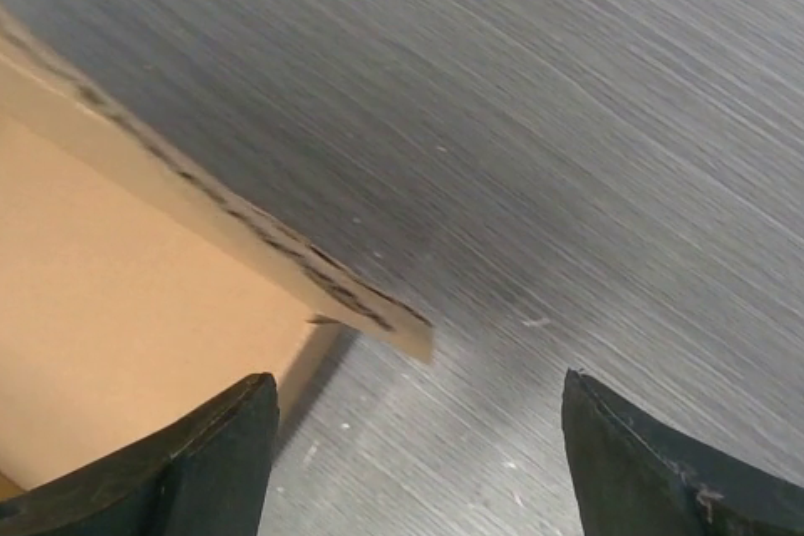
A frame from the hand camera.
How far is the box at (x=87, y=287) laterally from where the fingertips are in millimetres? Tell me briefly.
Looks like 187 mm left.

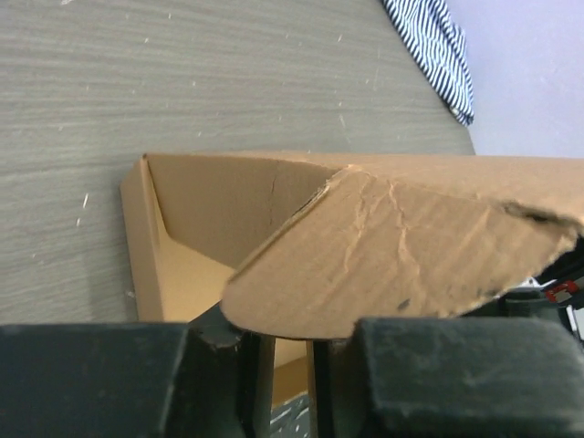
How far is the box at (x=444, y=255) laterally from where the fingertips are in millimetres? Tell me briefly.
Looks like 35 mm right.

